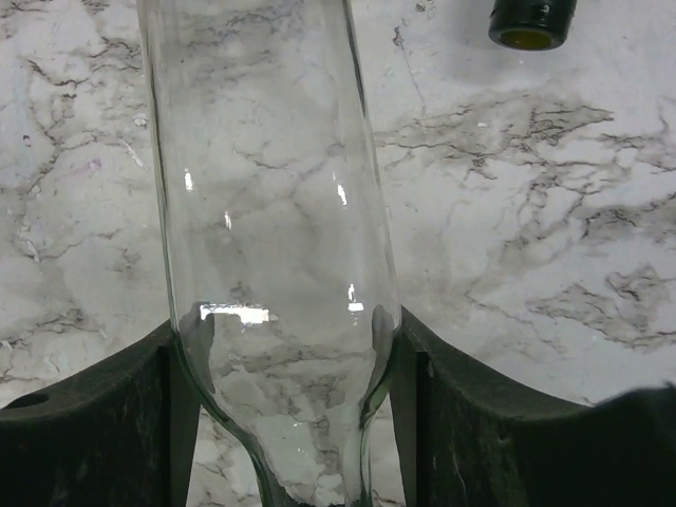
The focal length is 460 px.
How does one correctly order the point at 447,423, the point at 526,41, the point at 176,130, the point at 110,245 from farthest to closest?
1. the point at 110,245
2. the point at 176,130
3. the point at 526,41
4. the point at 447,423

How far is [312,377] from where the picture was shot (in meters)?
0.18

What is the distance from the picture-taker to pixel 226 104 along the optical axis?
209mm

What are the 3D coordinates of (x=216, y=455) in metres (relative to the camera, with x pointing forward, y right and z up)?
(0.247, -0.067, -0.111)

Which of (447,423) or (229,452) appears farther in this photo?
(229,452)

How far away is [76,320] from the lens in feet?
0.78

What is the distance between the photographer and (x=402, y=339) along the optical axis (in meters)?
0.11

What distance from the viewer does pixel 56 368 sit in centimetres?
24.1

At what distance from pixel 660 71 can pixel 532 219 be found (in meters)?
0.09

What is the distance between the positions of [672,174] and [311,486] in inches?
8.78

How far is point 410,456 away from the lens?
10.6cm

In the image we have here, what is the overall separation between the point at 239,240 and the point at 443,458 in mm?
142

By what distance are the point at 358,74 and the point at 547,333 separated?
0.529 feet

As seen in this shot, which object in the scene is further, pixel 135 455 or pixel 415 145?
pixel 415 145

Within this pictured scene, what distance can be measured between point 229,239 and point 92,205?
0.281 feet

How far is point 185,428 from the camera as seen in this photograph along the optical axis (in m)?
0.11

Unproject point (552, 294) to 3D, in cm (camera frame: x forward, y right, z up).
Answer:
(23.7, 10.9, -2.1)

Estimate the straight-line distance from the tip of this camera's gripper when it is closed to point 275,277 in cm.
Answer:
4.7

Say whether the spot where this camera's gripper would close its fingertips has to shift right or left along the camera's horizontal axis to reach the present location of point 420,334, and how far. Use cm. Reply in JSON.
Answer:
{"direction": "right", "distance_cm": 3.3}

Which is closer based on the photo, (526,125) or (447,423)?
(447,423)

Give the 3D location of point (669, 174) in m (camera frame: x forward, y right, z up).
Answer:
(0.231, 0.162, 0.039)

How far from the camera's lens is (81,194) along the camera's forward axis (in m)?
0.23

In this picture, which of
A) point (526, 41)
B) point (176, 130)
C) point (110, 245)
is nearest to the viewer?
point (526, 41)

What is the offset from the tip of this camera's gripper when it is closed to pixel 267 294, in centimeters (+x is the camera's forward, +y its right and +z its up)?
(4.2, -1.7, 0.3)

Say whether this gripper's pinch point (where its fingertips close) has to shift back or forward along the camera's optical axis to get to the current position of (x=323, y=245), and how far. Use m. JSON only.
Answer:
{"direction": "forward", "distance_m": 0.044}

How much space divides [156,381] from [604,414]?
7.9 centimetres

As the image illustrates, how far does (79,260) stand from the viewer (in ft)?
0.77
